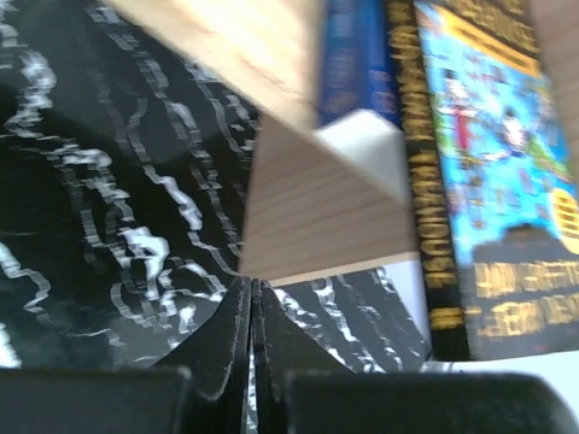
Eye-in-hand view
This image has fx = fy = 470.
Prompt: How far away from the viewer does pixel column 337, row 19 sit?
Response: 7.8 inches.

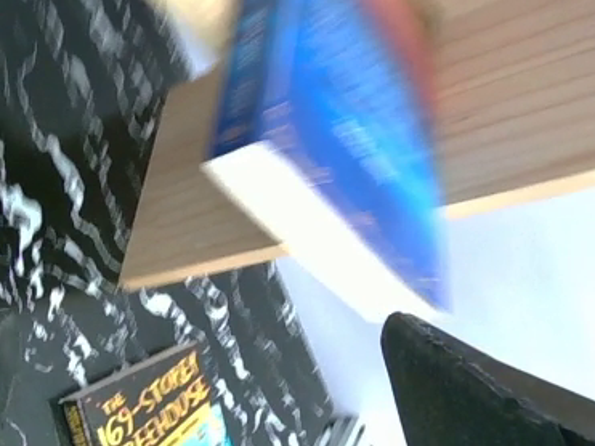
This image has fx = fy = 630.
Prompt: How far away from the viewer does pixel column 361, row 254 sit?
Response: 10.3 inches.

